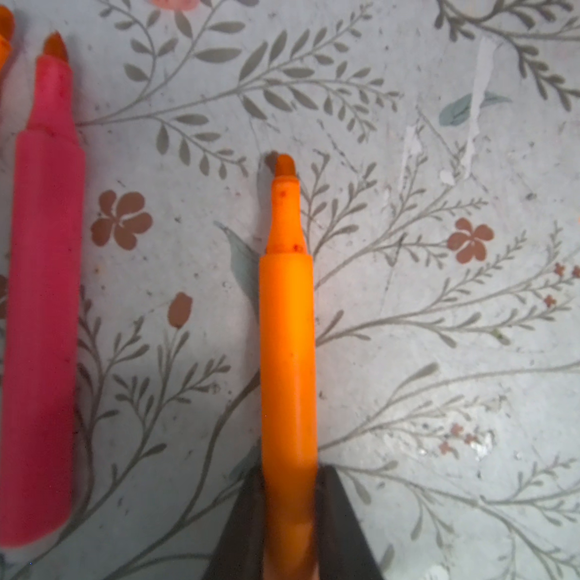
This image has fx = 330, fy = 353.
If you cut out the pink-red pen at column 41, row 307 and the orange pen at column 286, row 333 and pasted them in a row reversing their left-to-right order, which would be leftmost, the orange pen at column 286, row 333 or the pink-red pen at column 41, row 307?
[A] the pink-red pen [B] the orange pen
B
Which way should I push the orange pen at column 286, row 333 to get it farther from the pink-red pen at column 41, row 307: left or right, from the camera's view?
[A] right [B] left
A
